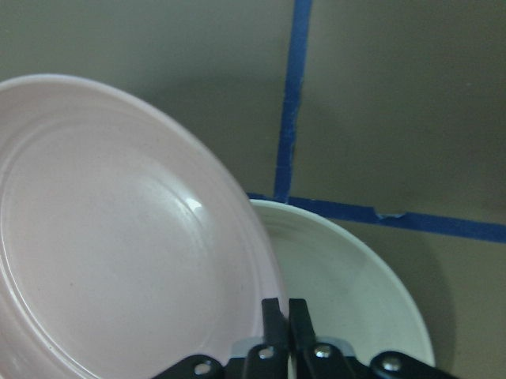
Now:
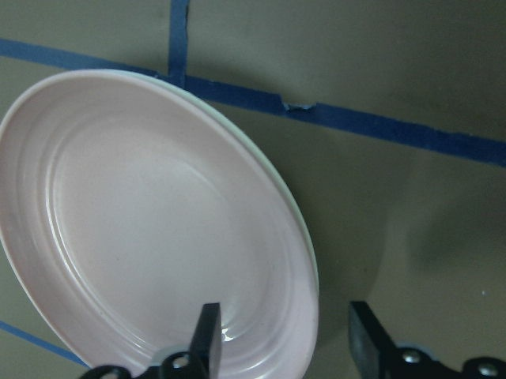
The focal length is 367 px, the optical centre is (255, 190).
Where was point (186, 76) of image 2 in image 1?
[289, 197]
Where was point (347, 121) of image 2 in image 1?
[433, 225]
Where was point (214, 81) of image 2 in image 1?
[315, 200]
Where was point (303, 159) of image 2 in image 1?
[397, 257]
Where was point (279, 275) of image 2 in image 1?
hidden
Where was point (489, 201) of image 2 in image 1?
out of view
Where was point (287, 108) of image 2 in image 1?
[380, 217]
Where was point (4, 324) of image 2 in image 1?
out of view
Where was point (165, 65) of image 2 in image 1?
[271, 189]
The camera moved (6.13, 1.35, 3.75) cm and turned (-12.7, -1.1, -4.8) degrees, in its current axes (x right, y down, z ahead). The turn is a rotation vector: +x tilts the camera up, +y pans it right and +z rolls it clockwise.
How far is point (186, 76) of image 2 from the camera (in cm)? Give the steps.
In image 1: (289, 197)
Lens distortion: small
With the camera's turn undone = (289, 197) rotated by (12.7, 1.1, 4.8) degrees = (300, 118)
Parallax in x = 300 − 186 = 114 px
Pixels from centre = 300 − 255 = 45 px
Depth = (focal length × move right − pixels from centre × move ahead) ÷ parallax = (367 × 6.13 − 45 × 3.75) ÷ 114 = (2249.71 − 168.75) ÷ 114 = 2080.96 ÷ 114 = 18.3 cm
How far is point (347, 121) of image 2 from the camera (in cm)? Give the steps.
In image 1: (433, 225)
Lens distortion: small
With the camera's turn undone = (433, 225) rotated by (12.7, 1.1, 4.8) degrees = (441, 159)
Parallax in x = 441 − 347 = 94 px
Pixels from centre = 441 − 255 = 186 px
Depth = (focal length × move right − pixels from centre × move ahead) ÷ parallax = (367 × 6.13 − 186 × 3.75) ÷ 94 = (2249.71 − 697.5) ÷ 94 = 1552.21 ÷ 94 = 16.5 cm
